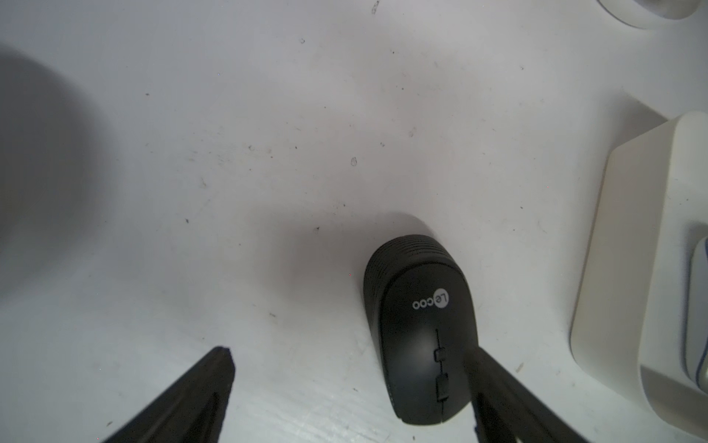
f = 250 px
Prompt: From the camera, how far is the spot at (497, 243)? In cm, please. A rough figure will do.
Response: approx. 17 cm

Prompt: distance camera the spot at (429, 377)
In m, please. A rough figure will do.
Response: approx. 0.13 m

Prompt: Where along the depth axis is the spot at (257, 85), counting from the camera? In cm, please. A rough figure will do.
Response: approx. 16 cm

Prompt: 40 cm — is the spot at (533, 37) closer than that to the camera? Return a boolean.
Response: true

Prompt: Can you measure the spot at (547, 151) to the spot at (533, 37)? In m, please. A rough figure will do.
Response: approx. 0.09 m

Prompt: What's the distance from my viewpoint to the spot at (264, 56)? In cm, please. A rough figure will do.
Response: approx. 16 cm

